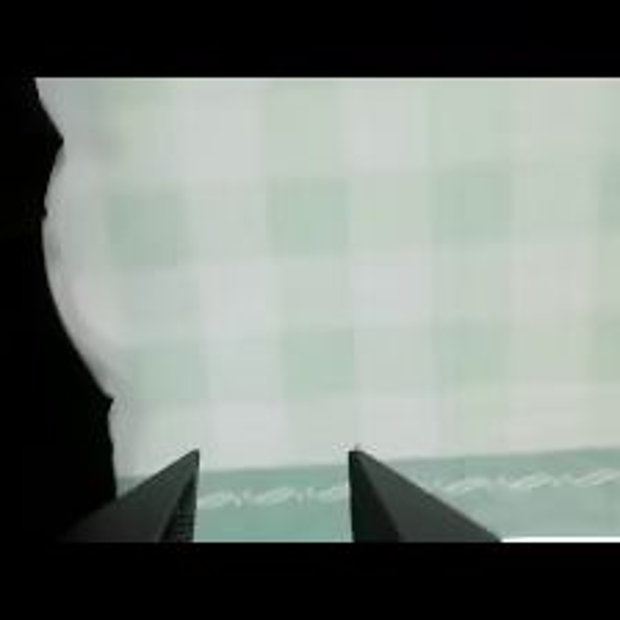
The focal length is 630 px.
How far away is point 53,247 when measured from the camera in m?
0.326

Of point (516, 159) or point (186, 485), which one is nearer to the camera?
point (186, 485)

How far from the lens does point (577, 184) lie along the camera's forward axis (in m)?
0.322

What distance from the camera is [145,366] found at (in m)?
0.345

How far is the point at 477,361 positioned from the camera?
1.143 feet

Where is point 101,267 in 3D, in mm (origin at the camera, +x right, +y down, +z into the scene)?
(-88, -40, 331)

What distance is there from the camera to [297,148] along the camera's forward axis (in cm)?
31.4

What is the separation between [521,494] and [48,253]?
298 millimetres

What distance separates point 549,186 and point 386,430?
154 millimetres

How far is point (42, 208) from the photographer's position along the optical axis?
0.321 m

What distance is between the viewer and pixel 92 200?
320 mm

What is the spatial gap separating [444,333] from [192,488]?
0.207 m

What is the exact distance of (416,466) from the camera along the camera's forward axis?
0.366 metres

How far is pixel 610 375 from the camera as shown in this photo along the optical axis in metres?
0.353

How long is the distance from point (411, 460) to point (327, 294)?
11.0 centimetres

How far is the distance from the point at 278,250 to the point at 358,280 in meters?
0.046

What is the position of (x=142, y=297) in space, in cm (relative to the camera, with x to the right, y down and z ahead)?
(-6.7, -2.5, 33.6)

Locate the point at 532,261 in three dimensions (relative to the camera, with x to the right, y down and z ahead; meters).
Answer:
(0.138, -0.044, 0.333)

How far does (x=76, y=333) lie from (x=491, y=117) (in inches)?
9.39
